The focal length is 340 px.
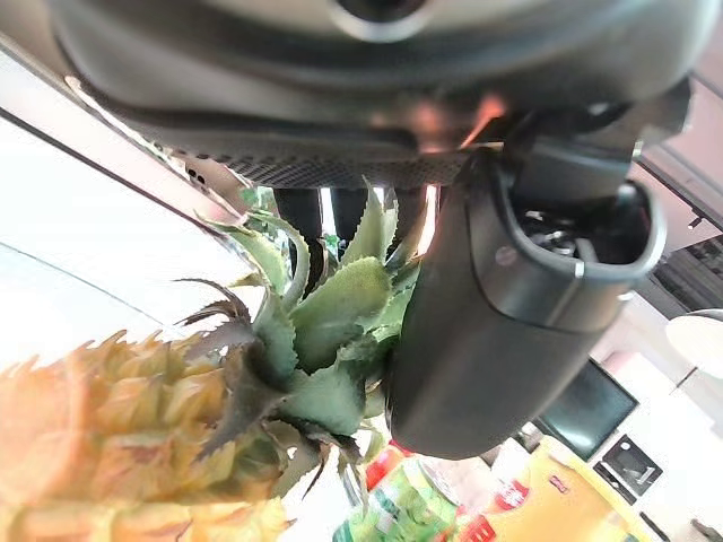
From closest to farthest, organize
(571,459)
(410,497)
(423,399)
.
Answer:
(423,399) → (571,459) → (410,497)

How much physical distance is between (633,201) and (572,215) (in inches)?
0.42

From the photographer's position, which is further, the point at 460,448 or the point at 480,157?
the point at 460,448

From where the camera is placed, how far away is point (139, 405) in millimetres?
84

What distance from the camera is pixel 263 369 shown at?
8.7cm

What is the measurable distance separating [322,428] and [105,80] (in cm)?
8.4

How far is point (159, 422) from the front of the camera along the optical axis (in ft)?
0.28

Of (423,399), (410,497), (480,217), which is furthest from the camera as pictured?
(410,497)

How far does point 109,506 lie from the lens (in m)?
0.07

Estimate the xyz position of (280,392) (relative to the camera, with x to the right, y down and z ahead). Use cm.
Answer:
(-2.5, 2.7, 8.8)

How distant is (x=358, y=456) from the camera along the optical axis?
95mm

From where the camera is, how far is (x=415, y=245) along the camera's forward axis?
97mm

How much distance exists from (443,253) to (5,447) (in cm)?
10.3

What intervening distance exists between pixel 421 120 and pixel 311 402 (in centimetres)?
7.1

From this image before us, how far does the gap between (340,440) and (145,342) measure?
0.06 metres

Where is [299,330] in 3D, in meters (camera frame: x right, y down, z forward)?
(-0.020, 0.011, 0.089)

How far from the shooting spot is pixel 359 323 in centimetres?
8.5

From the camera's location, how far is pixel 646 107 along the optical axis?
0.172 feet

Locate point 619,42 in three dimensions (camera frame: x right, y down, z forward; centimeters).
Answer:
(3.1, -3.2, 4.4)

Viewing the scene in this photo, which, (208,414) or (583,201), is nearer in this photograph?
(583,201)

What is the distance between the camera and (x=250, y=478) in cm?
8.6

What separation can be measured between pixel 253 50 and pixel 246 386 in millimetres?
70

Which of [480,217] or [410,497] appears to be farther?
[410,497]
